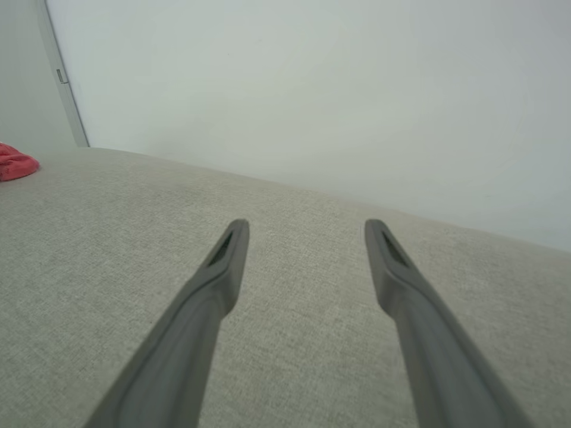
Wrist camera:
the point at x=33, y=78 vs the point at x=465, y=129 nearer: The point at x=465, y=129
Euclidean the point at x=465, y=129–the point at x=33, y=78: 99.9 cm
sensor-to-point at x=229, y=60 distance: 55.0 cm
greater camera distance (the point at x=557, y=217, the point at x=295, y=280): The point at x=557, y=217
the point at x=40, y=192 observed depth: 34.6 cm
